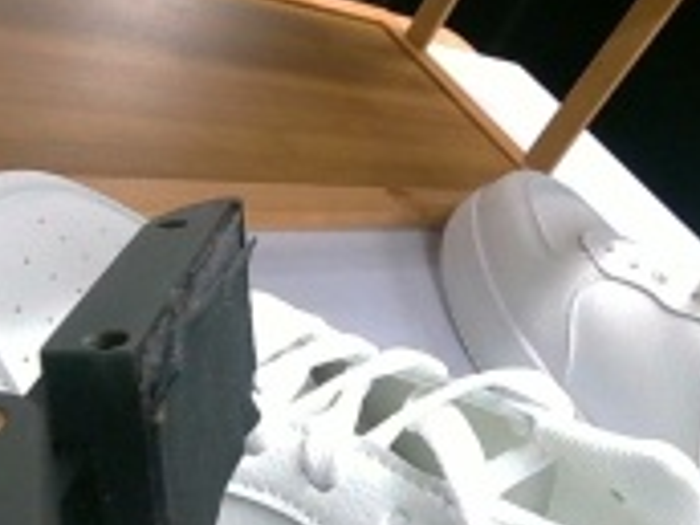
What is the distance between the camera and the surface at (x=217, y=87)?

approx. 429 mm

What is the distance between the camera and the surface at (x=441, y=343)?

approx. 366 mm

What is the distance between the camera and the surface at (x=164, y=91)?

approx. 402 mm

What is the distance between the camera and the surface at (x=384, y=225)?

approx. 411 mm

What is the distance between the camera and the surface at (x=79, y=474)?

approx. 76 mm

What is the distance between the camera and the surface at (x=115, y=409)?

approx. 77 mm

